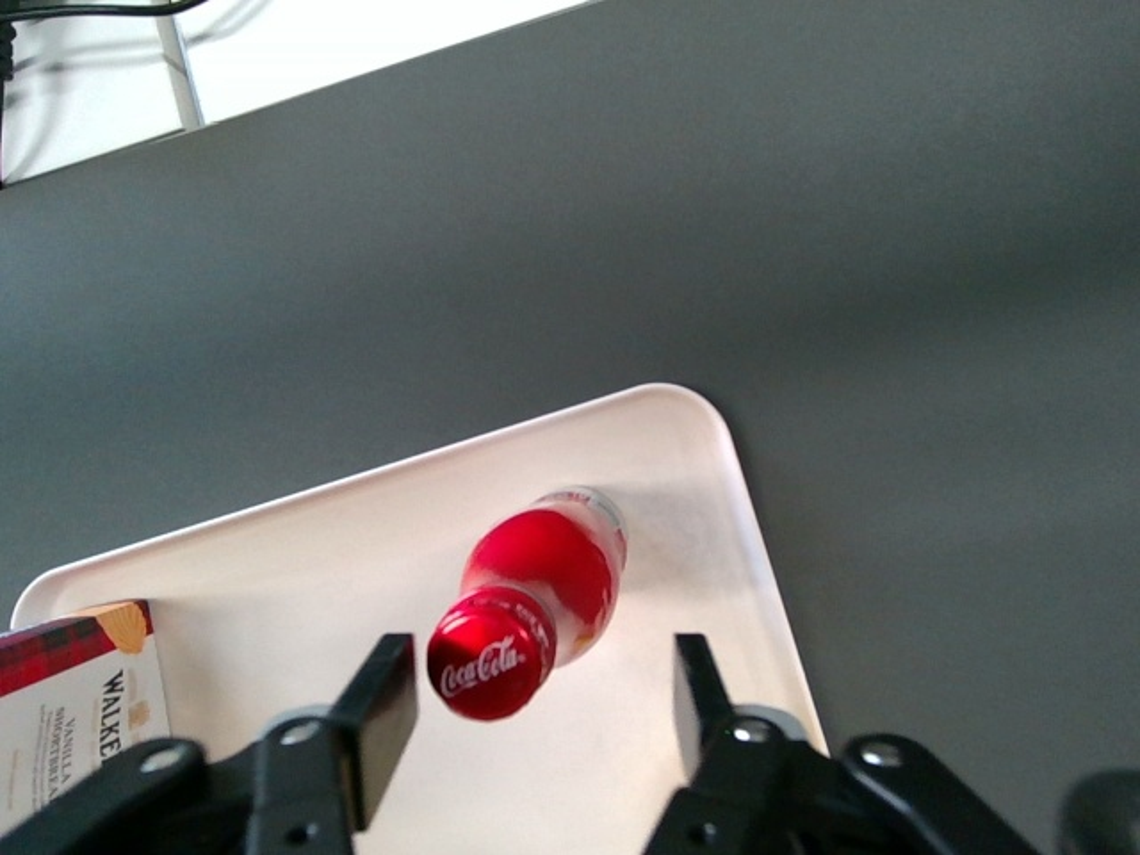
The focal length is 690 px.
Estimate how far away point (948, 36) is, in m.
0.32
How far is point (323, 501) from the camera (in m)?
0.34
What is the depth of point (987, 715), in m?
0.32
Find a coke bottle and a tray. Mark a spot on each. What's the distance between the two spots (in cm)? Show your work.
Coke bottle: at (476, 651), depth ≈ 15.2 cm
Tray: at (275, 595), depth ≈ 34.3 cm
Gap across the image ≈ 13.4 cm
Depth gap = 34.3 − 15.2 = 19.1 cm
Distance = √(gap across the image² + depth gap²) = √(13.4² + 19.1²) = 23.3 cm
